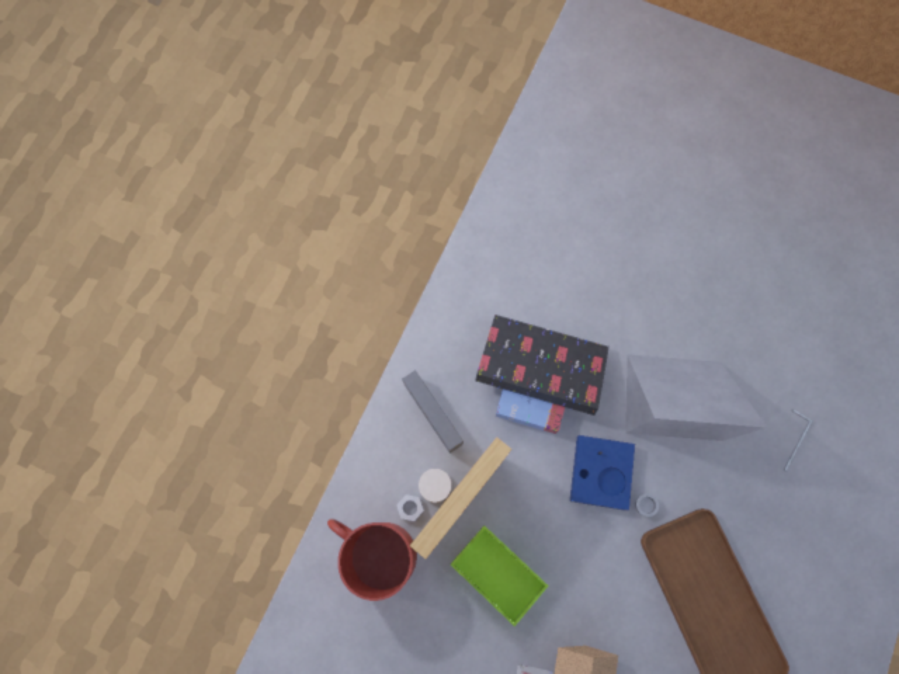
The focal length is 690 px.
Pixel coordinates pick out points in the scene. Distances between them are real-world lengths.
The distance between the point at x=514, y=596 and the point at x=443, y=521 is 20 centimeters.
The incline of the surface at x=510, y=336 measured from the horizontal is 21 deg.
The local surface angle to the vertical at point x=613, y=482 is 90 deg.
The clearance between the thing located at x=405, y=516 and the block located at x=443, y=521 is 2 centimeters.
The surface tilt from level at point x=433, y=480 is 0 deg.
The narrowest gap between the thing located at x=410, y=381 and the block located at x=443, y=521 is 3 centimeters.
